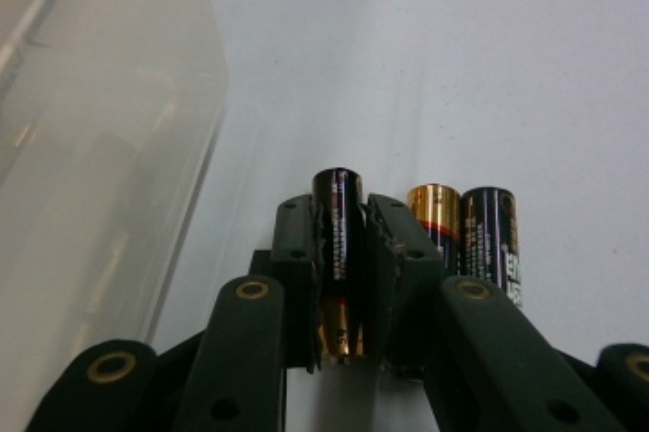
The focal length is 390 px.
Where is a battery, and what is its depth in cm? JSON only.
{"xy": [489, 256], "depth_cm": 9.4}
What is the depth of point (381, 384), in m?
0.092
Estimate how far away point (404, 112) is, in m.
0.129
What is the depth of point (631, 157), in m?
0.117
